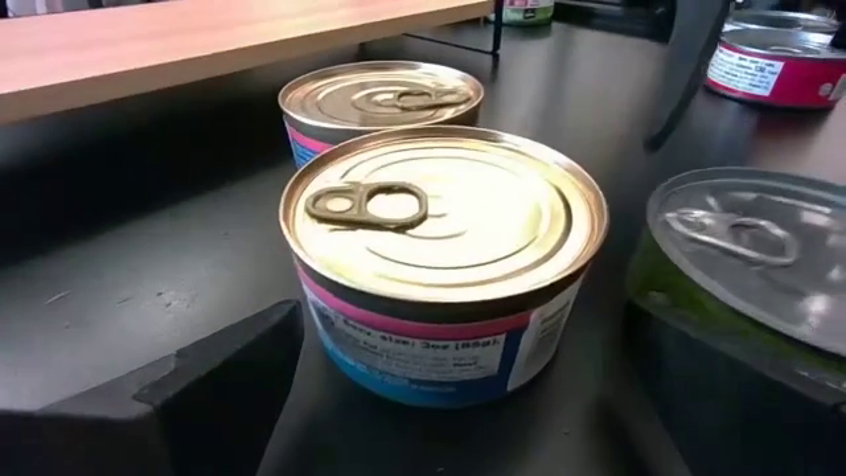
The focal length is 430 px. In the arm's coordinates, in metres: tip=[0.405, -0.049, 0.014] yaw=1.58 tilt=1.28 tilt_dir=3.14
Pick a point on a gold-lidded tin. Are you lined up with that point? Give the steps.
Gold-lidded tin: pixel (443, 251)
Where the gripper would land, going straight down: (466, 316)
Gap right in the image: about -0.008 m
Gap up in the image: about -0.002 m
Image right, in the arm's axes = (cos(yaw), sin(yaw)) = (cos(1.58), sin(1.58)) = (-0.009, 1.000)
Image up, in the arm's axes = (-sin(yaw), cos(yaw)) = (-1.000, -0.009)
Move = gap right * image right + gap up * image up = -0.008 * (-0.009, 1.000) + (-0.002) * (-1.000, -0.009) = (0.002, -0.008) m
New position = tip + move = (0.405, -0.049) + (0.002, -0.008) = (0.407, -0.057) m
Distance to move = sqrt(0.002^2 + (-0.008)^2) = 0.008 m
Lined up (within 0.02 m)? 0.008 < 0.02, so yes
